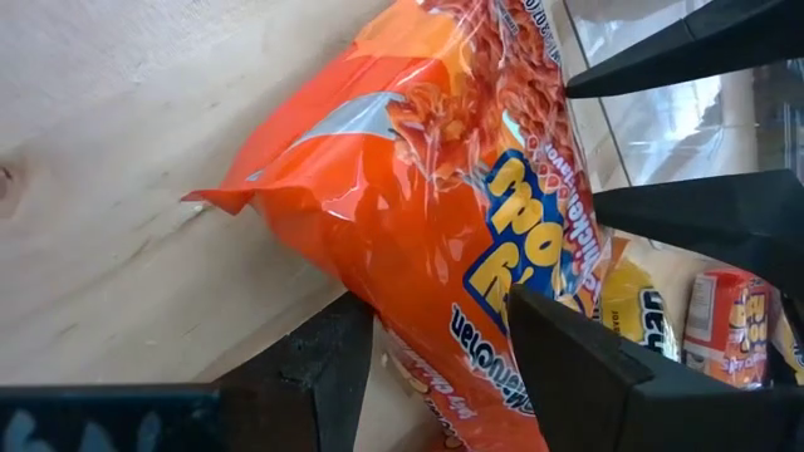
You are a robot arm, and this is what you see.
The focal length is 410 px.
The gripper's vertical error to the red-orange Maruchan noodle packet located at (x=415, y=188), expressed in its own frame, is 34 mm up.
The side offset from the fingertips to the red-orange Maruchan noodle packet works out to 8 mm left.
